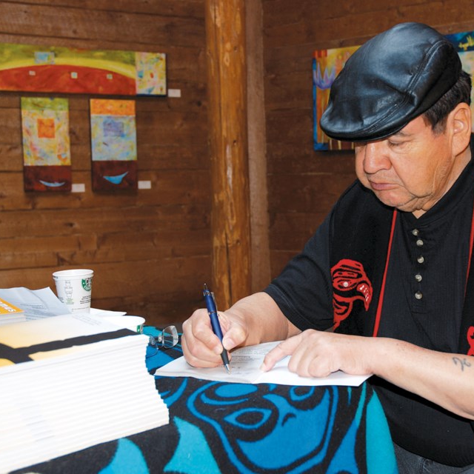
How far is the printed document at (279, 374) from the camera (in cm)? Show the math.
Opposite edges: (159, 367), (368, 377)
True size ~ 34.7 cm
Apparent size = sqrt((368 - 159)**2 + (377 - 367)**2) = 209 px
Focal length ~ 690 px
Depth = focal length * true size / apparent size = 690 * 34.7 / 209 = 114.6 cm
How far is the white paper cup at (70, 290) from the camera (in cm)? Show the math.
Opposite edges: (75, 269), (75, 312)
True size ~ 8.5 cm
Apparent size = 312 - 269 = 43 px
Depth = focal length * true size / apparent size = 690 * 8.5 / 43 = 136.4 cm
